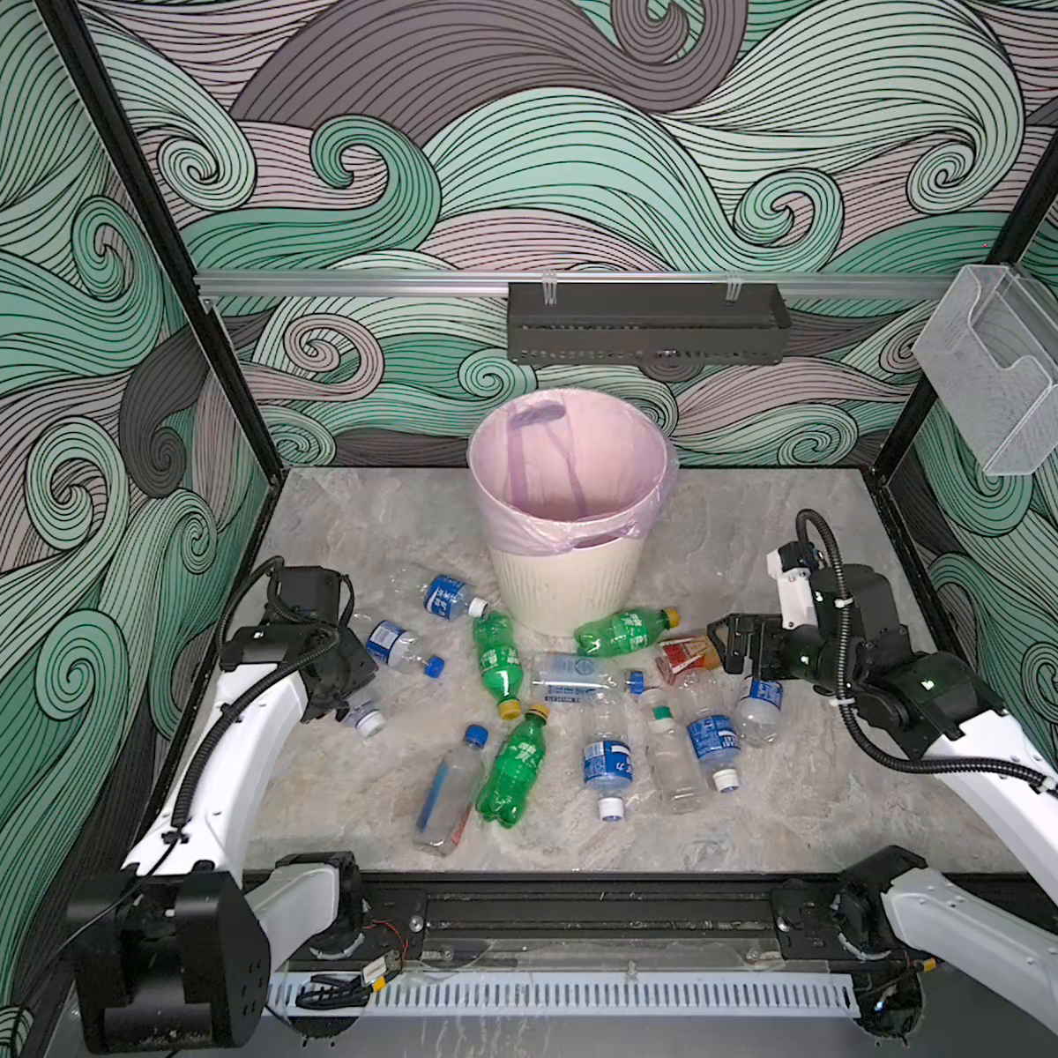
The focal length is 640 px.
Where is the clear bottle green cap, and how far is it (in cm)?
(676, 774), 86.9 cm
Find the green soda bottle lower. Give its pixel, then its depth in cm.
(517, 765), 81.4 cm
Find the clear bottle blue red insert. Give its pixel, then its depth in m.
(445, 808), 0.835 m
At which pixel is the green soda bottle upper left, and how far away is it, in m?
(492, 629), 0.983 m
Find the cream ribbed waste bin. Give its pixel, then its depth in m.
(551, 595), 0.905 m
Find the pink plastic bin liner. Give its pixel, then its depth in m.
(553, 471), 1.023 m
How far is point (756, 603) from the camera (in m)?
1.050
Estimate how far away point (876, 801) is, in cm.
84.4
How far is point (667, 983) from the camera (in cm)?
71.4
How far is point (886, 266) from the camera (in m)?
0.965
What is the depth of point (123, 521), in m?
0.849
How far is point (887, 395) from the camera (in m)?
1.150
